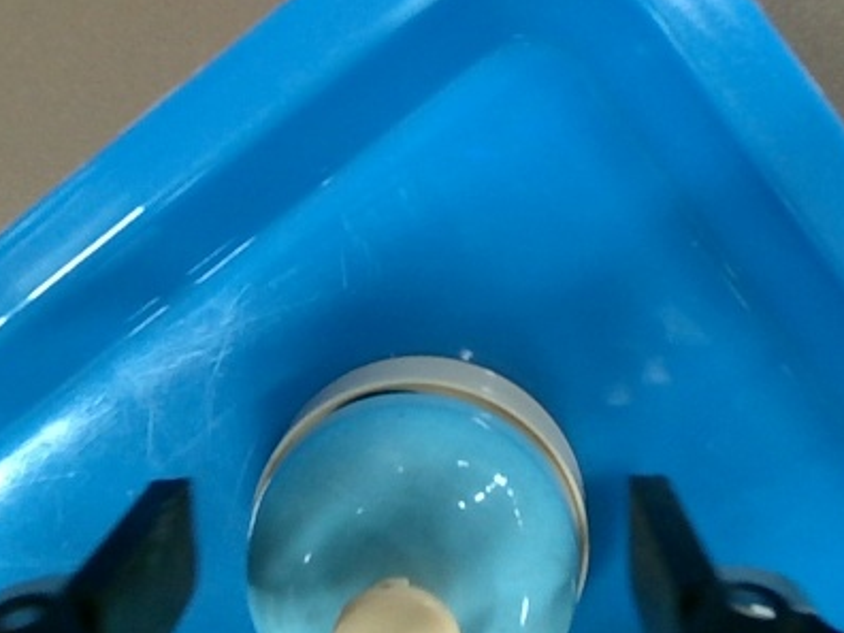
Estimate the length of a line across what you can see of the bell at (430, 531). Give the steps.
True size ≈ 6.0 cm
Edge pixels: (250, 531), (587, 531)
Size in pixels = 587 - 250 = 337 px
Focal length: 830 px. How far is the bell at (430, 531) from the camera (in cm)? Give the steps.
Distance from the camera = focal length * true size / size in pixels = 830 * 6.0 / 337 = 14.8 cm
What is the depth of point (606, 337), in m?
0.16
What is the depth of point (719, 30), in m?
0.13
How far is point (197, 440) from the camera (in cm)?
16.6
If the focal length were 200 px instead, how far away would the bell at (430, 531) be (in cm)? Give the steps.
Distance from the camera = focal length * true size / size in pixels = 200 * 6.0 / 337 = 3.6 cm
